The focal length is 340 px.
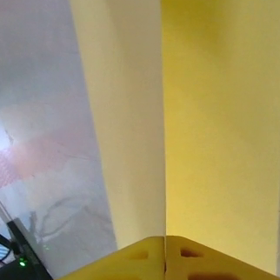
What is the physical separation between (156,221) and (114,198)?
0.119 feet

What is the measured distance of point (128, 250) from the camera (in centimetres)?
8.3

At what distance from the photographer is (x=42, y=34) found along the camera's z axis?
0.569ft

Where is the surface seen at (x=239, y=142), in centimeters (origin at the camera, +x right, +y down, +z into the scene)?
(2.6, 0.1, 8.9)

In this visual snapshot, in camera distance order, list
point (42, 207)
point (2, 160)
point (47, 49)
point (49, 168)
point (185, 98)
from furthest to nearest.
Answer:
point (2, 160), point (42, 207), point (49, 168), point (47, 49), point (185, 98)

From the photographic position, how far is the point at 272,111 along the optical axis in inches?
3.03

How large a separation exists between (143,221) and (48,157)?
0.379ft

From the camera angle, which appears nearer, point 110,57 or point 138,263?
point 138,263

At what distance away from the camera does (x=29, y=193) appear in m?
0.355

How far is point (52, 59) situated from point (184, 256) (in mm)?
128

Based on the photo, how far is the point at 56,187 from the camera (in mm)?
259

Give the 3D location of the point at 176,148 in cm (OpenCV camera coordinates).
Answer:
(1.2, 0.3, 11.4)

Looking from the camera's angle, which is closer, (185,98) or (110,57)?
(185,98)

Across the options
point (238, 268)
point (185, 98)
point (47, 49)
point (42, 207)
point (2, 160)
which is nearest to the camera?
point (238, 268)

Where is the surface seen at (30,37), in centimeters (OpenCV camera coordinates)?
(-6.0, -5.6, 18.9)

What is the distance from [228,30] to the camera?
7.9cm

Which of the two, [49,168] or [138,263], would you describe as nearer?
[138,263]

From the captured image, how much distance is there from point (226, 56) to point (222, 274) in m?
0.050

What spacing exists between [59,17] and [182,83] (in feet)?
0.260

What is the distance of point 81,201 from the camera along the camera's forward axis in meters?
0.221

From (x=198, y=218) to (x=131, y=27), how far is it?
0.068 metres

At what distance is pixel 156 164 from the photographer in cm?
12.8

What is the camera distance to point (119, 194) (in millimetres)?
167
